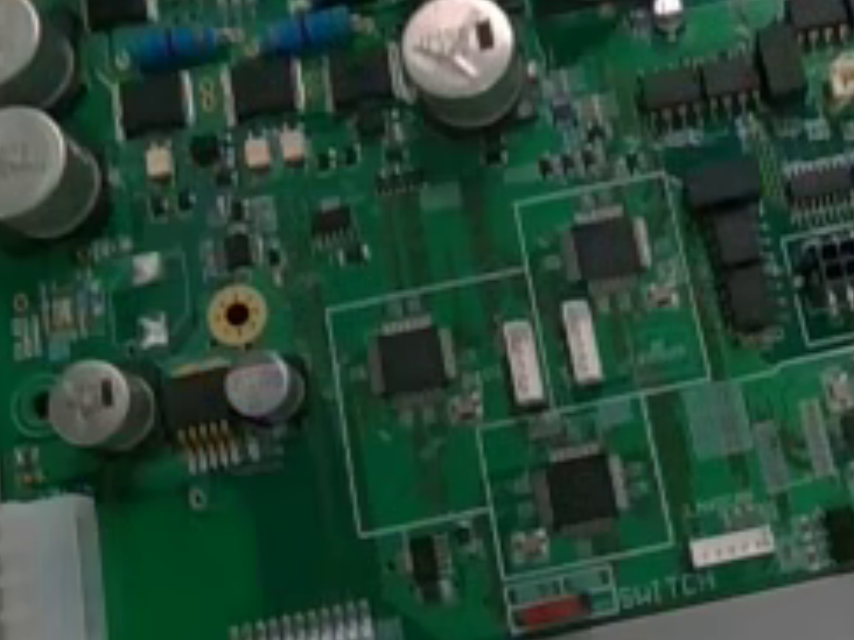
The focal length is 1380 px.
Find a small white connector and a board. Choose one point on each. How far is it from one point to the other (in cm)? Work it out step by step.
Small white connector: pixel (50, 564), depth ≈ 20.5 cm
Board: pixel (806, 372), depth ≈ 21.4 cm
Gap across the image ≈ 11.7 cm
Depth gap = 21.4 - 20.5 = 0.9 cm
Straight-line distance = √(gap across the image² + depth gap²) = √(11.7² + 0.9²) = 11.7 cm
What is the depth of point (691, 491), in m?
0.210
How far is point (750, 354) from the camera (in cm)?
21.5
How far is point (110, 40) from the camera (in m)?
0.238
